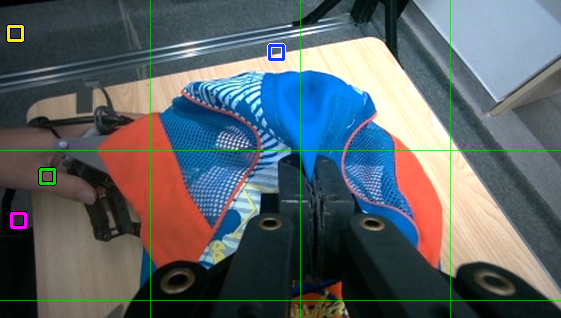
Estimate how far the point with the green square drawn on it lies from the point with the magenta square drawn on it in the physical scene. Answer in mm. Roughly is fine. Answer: The 3D distance between the point with the magenta square drawn on it and the point with the green square drawn on it comes to 1011 mm.
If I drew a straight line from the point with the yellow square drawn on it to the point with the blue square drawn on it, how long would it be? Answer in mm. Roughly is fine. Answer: The estimated distance from the point with the blue square drawn on it to the point with the yellow square drawn on it is 1100 mm.
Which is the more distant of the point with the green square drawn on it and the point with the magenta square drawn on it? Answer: Comparing how far the point with the green square drawn on it and the point with the magenta square drawn on it are from the camera, the farther is the point with the magenta square drawn on it.
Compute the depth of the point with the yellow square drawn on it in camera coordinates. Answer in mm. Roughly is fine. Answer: The distance between the camera and the point with the yellow square drawn on it comes out to 1200 mm.
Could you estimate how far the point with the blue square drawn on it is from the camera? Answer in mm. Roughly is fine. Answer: The point with the blue square drawn on it sits 1357 mm from the camera.
